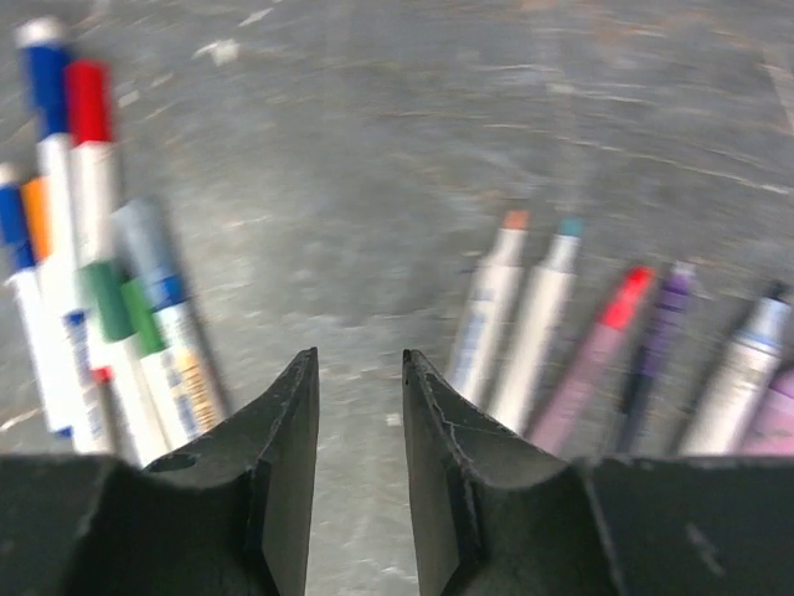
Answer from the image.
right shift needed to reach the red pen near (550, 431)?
Yes

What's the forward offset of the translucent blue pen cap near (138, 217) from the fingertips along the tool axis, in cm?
7.3 cm

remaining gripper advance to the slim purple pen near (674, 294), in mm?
48 mm

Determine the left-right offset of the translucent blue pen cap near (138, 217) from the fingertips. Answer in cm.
Left by 8.7 cm

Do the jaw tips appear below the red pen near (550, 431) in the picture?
No

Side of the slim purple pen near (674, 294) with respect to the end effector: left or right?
Right

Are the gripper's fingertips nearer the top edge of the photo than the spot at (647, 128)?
No

